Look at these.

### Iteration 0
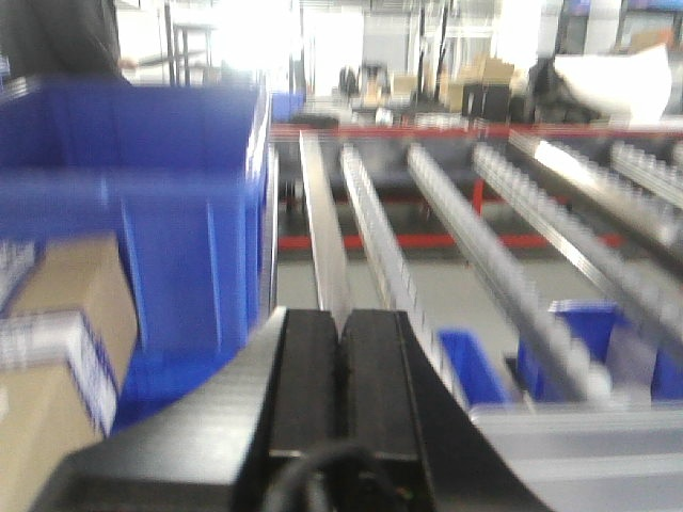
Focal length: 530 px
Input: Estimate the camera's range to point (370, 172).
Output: 116.5 centimeters.
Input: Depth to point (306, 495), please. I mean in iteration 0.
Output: 7.1 centimeters.

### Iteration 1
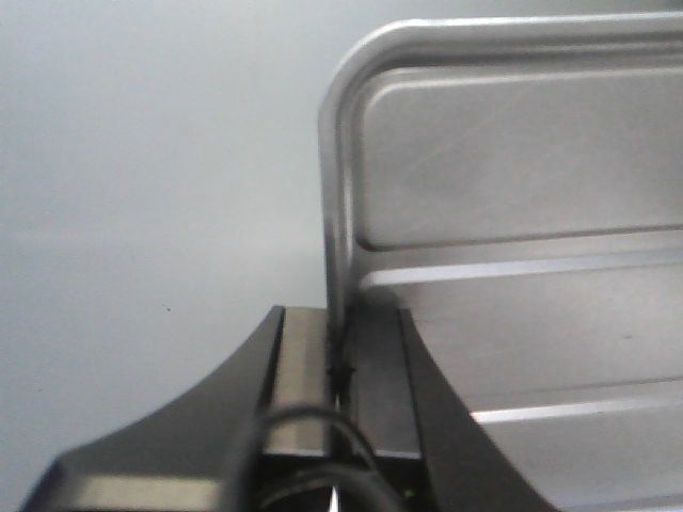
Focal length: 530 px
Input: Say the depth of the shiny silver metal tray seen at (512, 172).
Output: 11.2 centimeters.
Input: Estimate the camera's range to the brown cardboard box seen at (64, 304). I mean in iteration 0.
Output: 34.9 centimeters.
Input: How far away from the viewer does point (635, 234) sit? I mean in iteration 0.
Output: 80.0 centimeters.
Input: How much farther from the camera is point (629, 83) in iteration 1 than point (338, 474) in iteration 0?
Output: 3.5 centimeters.
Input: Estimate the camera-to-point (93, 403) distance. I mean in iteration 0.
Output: 36.0 centimeters.
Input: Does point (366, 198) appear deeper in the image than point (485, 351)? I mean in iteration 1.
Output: No.
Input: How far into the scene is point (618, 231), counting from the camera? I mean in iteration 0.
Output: 83.5 centimeters.
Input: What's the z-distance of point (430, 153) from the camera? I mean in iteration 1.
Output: 10.7 centimeters.
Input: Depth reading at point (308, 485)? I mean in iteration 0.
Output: 7.2 centimeters.
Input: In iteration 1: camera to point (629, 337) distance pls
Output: 13.4 centimeters.
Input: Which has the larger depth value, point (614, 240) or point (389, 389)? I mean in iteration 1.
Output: Point (614, 240).
